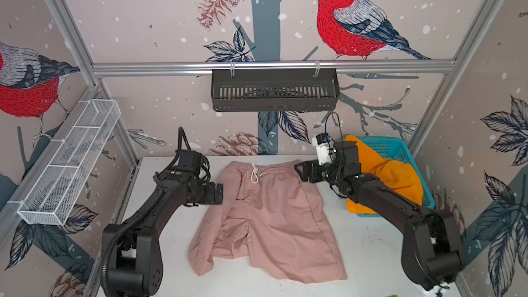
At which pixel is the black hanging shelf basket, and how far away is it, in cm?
(315, 90), 95.5 cm
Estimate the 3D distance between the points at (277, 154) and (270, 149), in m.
0.046
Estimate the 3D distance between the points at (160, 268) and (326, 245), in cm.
58.4
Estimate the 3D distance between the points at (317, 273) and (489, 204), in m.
0.525
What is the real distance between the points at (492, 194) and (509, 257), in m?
0.169
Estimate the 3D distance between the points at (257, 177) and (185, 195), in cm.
48.1
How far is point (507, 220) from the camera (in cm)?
75.7
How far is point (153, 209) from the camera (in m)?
0.564
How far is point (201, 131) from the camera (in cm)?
117.6
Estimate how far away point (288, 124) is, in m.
1.159
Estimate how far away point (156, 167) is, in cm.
121.4
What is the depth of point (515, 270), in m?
0.737
